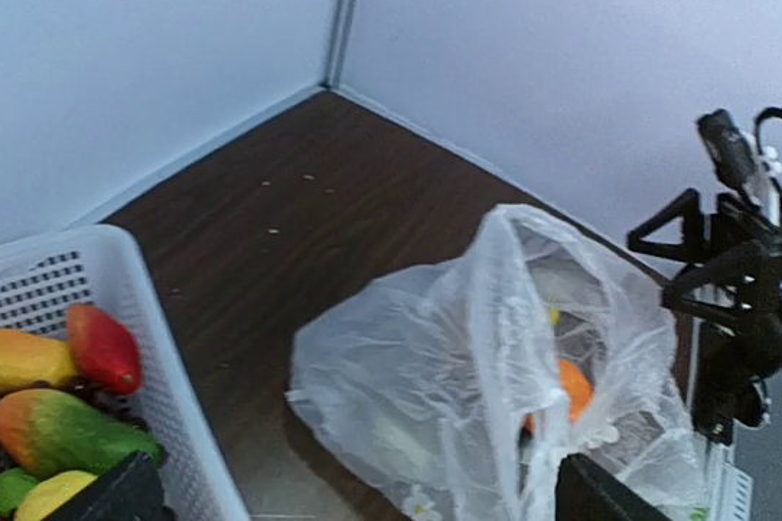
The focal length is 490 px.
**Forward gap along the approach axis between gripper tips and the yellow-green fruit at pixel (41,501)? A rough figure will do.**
2 in forward.

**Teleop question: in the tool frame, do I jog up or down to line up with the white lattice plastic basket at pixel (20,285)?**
Go down.

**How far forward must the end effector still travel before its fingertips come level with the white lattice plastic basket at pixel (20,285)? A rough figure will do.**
That'd be 9 in.

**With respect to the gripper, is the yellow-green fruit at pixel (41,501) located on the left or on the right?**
Hmm, left.

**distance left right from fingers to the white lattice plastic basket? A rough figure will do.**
It comes to 11 in to the left.

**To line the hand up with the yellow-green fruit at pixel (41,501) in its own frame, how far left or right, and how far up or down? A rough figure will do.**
You'd move 7 in to the left and 5 in down.

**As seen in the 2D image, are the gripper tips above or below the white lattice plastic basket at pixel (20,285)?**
The gripper tips appear below the white lattice plastic basket at pixel (20,285) in the 2D image.

